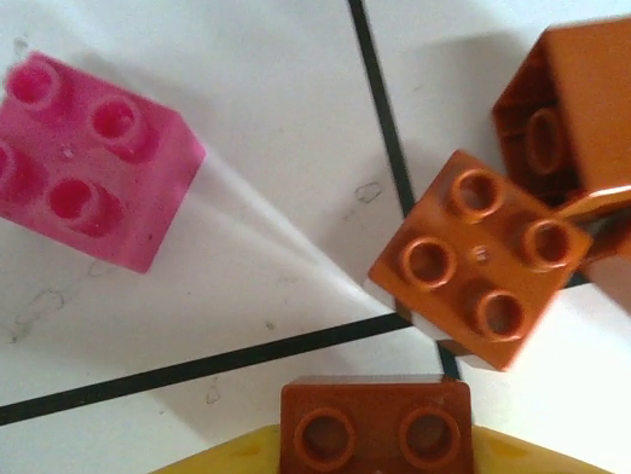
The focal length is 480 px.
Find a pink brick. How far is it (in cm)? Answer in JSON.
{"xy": [81, 155], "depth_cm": 8.8}
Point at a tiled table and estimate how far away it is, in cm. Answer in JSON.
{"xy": [221, 289], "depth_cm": 10.6}
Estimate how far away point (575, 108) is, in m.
0.082
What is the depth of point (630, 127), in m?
0.082
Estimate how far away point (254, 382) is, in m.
0.103
